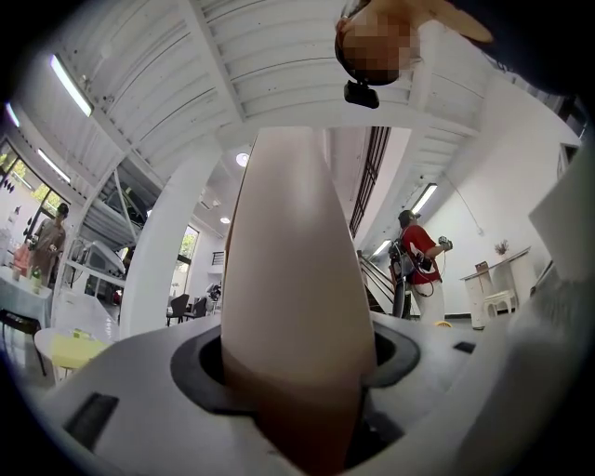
[request] Which has the larger distance to the camera, the spot at (205, 158) or the spot at (195, 257)?
A: the spot at (195, 257) B: the spot at (205, 158)
[reply] A: the spot at (195, 257)
[request] Along the viewing direction, how far away is the spot at (255, 112)?
A: 8.2ft B: 4.2ft
[reply] B: 4.2ft
[request] How much distance separates the camera from the spot at (376, 138)?
A: 10.7ft B: 3.7ft C: 7.5ft D: 5.3ft
[reply] C: 7.5ft
[request] Given the spot at (359, 217) and the spot at (376, 179), return the one closer to the camera.
A: the spot at (359, 217) B: the spot at (376, 179)
[reply] B: the spot at (376, 179)
[request] the camera and the spot at (381, 208) more than 20ft apart?
A: Yes B: No
[reply] B: No
[request] Roughly how far is the spot at (359, 217) from the spot at (376, 179) in the actual scene?
A: 2.8ft B: 5.8ft
[reply] B: 5.8ft
[request] How much distance lies between the spot at (205, 158) and the spot at (376, 138), point to point?
A: 32.8ft B: 59.7ft C: 18.0ft D: 9.9ft
[reply] D: 9.9ft
[request] What is the true 3D distance from the spot at (255, 112) to the spot at (381, 208)?
A: 8.8ft B: 14.4ft
[reply] A: 8.8ft
